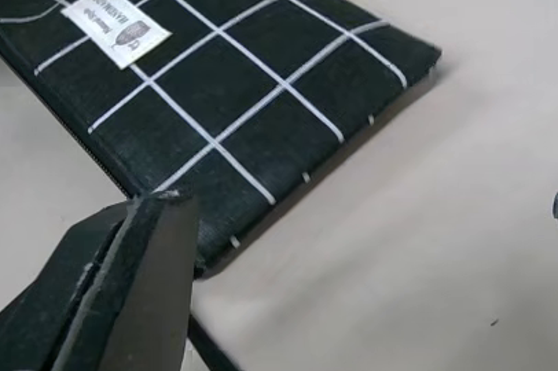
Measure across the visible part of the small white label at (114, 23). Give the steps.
Real size ≈ 2.6 cm
Endpoints: (96, 43), (133, 4)
Apparent size = √((133 - 96)² + (43 - 4)²) = 54 px
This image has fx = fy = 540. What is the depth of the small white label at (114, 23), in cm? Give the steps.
Distance from the camera = focal length · real size / apparent size = 540 · 2.6 / 54 = 26.0 cm
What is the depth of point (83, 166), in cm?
22.6
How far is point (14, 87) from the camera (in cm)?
25.5
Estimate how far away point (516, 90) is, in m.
0.225
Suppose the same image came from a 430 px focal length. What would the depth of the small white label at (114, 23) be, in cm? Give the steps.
Distance from the camera = focal length · real size / apparent size = 430 · 2.6 / 54 = 20.7 cm
